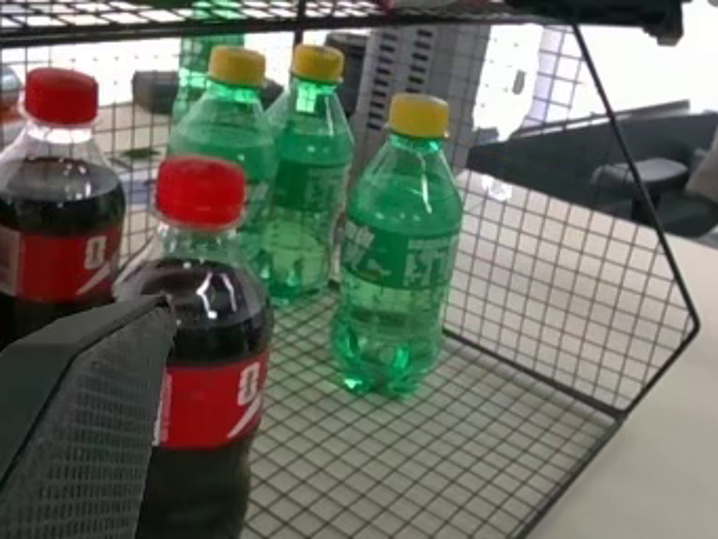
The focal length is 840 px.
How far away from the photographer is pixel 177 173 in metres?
0.268

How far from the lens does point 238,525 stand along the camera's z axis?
0.321 metres

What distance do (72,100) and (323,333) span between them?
22.1cm

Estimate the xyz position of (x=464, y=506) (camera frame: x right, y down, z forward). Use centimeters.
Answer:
(4.8, 10.7, 37.5)

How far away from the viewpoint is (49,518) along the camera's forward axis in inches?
2.73

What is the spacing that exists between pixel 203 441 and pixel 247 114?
19.8 centimetres

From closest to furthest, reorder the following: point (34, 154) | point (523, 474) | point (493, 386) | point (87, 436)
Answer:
point (87, 436)
point (34, 154)
point (523, 474)
point (493, 386)

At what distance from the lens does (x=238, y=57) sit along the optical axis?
411 millimetres

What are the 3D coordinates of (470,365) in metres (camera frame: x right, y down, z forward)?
(0.066, 0.057, 0.489)

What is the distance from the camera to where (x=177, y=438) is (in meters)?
0.281

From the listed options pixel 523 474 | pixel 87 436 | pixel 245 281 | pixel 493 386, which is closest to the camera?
pixel 87 436

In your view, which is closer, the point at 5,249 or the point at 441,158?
the point at 5,249

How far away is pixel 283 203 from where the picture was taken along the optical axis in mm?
475

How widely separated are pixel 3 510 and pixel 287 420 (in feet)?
1.178

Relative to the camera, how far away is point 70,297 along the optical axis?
347 mm

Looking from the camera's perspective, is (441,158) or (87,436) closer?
(87,436)

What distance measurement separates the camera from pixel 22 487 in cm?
6.5

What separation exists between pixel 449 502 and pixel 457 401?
85 millimetres

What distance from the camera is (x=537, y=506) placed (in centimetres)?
38.3

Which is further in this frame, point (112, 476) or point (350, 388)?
point (350, 388)

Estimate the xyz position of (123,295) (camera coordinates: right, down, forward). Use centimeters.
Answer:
(-7.8, 0.9, 27.6)

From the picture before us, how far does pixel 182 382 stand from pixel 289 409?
157 millimetres

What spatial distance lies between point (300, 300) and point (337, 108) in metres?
0.122
